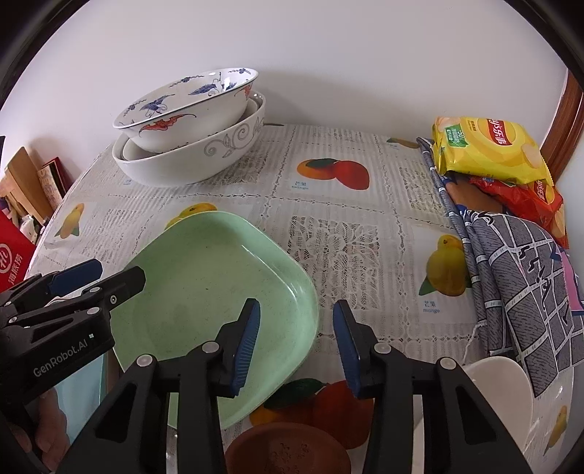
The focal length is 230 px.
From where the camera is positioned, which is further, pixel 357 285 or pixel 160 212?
pixel 160 212

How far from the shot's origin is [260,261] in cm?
18.1

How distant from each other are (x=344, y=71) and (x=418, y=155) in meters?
0.168

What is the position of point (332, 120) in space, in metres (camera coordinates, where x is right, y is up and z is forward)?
(0.058, 0.206, 0.315)

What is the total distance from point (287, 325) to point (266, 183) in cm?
14.8

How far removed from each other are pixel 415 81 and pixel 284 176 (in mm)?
263

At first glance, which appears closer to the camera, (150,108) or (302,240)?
(302,240)

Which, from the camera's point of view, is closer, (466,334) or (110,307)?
(110,307)

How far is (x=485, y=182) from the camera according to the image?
222 millimetres

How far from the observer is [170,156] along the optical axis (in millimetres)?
162

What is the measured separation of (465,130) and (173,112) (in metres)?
0.332

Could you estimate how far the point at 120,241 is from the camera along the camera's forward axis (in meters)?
0.190

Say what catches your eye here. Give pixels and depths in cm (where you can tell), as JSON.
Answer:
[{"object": "green plate", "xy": [215, 292], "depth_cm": 16.7}, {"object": "folded cloth", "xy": [522, 277]}, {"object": "white bowl", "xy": [500, 387]}, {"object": "brown dish", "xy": [288, 452]}]

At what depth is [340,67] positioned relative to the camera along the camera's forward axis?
24.2 cm

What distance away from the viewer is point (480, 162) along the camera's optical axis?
0.191m

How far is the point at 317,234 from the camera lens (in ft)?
0.644

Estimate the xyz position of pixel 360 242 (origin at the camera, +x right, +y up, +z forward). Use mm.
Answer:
(57, 6, 193)

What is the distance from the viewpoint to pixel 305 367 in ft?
0.456
